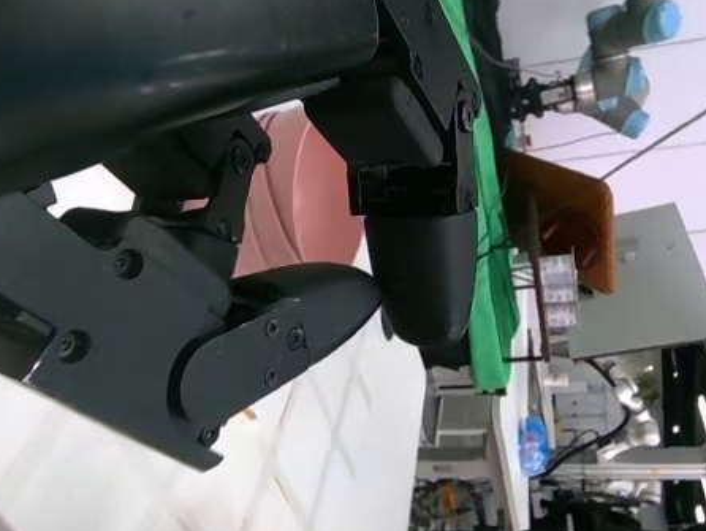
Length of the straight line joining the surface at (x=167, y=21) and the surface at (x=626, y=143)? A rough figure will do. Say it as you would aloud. two hundred five centimetres
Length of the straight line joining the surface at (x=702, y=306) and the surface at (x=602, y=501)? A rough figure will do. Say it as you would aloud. one hundred seventy-seven centimetres
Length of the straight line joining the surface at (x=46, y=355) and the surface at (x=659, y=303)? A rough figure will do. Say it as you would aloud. one hundred fifty-seven centimetres
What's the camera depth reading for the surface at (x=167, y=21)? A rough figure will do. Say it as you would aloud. six centimetres
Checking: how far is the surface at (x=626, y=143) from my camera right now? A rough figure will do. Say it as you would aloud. one hundred eighty-nine centimetres
